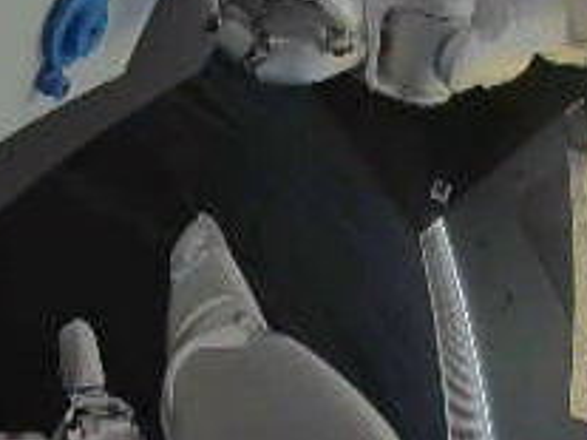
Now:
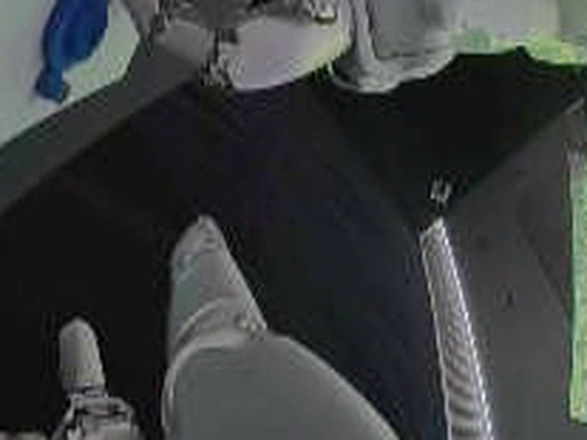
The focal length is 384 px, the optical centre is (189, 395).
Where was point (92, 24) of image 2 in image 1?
[91, 20]
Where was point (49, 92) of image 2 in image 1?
[49, 88]
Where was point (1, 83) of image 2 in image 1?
[1, 79]
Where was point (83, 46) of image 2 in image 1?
[83, 42]
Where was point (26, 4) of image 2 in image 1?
out of view
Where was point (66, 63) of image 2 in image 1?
[66, 59]
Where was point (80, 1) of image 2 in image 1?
out of view
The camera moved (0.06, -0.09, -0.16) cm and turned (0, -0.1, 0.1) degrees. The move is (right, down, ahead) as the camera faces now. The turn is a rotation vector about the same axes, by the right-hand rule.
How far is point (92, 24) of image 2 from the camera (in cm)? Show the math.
Same point in image 1: (91, 20)
Lens distortion: too large to triangulate
Depth by eye ≈ 22.0 cm
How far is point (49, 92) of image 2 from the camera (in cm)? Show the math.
Same point in image 1: (49, 88)
Lens distortion: too large to triangulate
Depth by eye ≈ 23.8 cm
